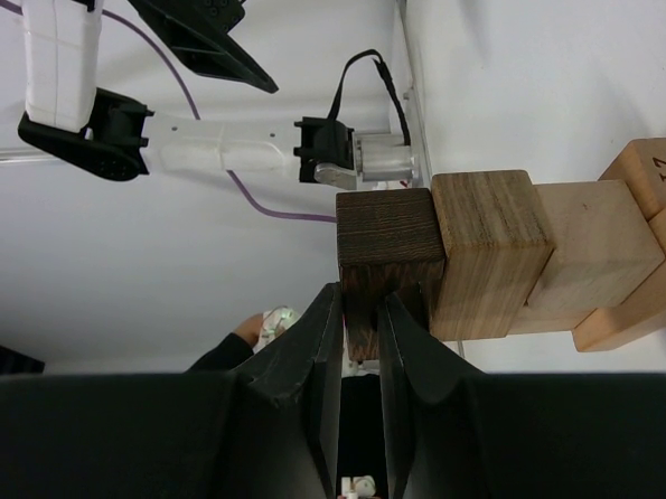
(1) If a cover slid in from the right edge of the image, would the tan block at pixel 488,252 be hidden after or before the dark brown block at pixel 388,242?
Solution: before
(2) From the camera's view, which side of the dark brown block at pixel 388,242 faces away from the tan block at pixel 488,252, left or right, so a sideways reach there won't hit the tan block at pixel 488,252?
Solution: left
